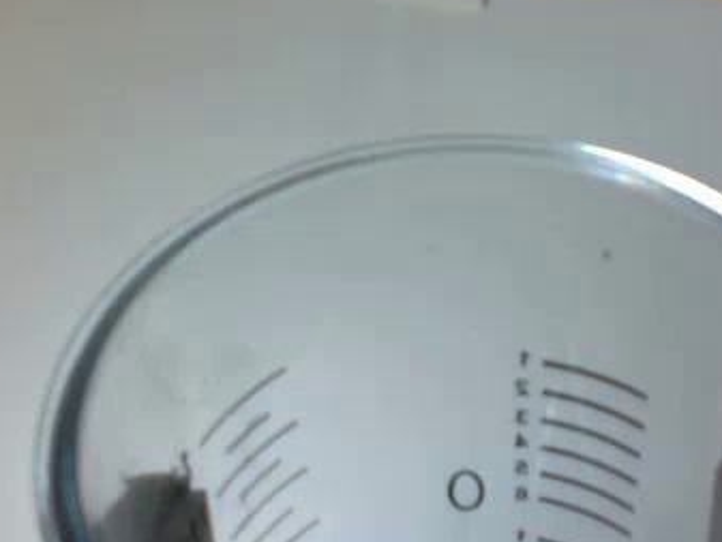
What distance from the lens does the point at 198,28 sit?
85.0 centimetres

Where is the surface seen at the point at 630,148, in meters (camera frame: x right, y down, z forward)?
(0.184, -0.083, 0.878)

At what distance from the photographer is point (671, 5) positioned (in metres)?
0.846

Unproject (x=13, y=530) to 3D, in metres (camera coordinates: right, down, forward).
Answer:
(-0.258, 0.193, 0.987)

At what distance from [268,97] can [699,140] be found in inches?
11.53

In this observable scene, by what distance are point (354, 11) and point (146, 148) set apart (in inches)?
6.55

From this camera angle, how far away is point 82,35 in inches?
33.59

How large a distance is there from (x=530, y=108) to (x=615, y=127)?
6.1 centimetres

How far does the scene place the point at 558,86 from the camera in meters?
0.866

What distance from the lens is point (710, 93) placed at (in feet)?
2.837

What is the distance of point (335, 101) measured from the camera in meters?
0.867

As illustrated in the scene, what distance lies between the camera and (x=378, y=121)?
2.862 ft

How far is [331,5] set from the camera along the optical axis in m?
0.846

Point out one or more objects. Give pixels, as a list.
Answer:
- clear measuring glass (463, 455)

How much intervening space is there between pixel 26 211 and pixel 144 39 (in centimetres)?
14.5
